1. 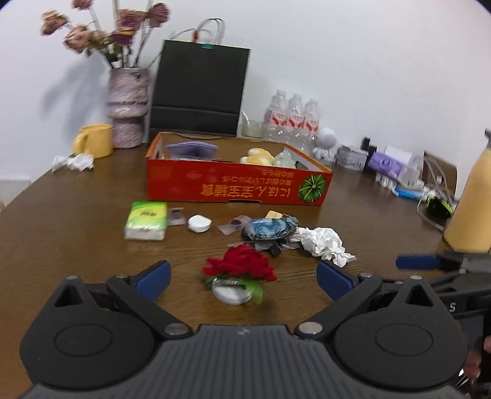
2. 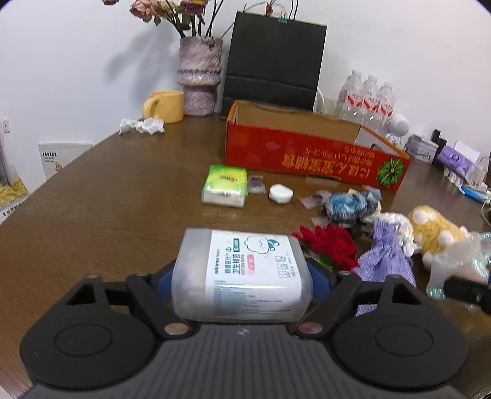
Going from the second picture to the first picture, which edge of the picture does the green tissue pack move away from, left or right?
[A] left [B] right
B
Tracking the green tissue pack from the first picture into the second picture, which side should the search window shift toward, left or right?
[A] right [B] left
A
